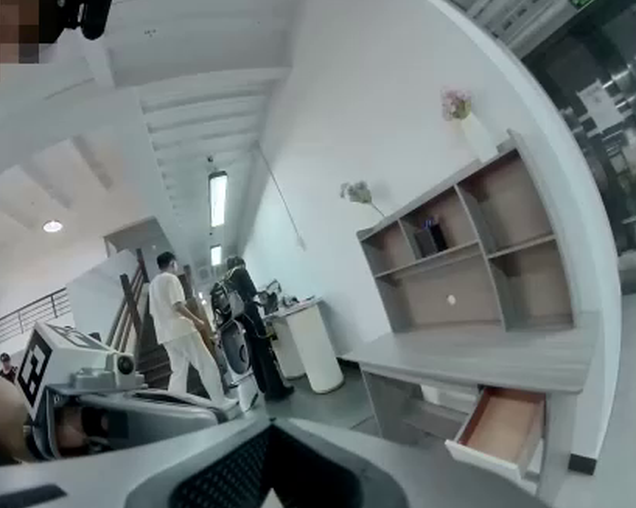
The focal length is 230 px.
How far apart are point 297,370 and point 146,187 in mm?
2569

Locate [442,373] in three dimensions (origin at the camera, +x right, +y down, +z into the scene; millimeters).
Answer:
(375, 324, 600)

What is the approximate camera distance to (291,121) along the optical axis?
6.099ft

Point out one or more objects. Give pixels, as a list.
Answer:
- drawer (504, 429)

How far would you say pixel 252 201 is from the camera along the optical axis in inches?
125.19

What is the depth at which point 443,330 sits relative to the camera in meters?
0.968

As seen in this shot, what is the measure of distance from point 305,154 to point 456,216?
49.71 inches

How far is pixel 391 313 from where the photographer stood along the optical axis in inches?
47.75

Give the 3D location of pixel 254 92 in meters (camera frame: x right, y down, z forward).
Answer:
(-0.502, -1.474, 1.938)

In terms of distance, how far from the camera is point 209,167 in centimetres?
252.1

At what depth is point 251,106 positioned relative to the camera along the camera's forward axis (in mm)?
2067

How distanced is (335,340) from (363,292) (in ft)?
2.562

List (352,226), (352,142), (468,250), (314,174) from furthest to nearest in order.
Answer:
1. (314,174)
2. (352,226)
3. (352,142)
4. (468,250)

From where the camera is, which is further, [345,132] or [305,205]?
[305,205]

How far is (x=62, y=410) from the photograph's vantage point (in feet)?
0.285

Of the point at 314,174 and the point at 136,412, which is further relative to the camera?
the point at 314,174

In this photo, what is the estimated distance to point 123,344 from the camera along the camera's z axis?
8.516ft

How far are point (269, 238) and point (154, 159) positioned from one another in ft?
5.317
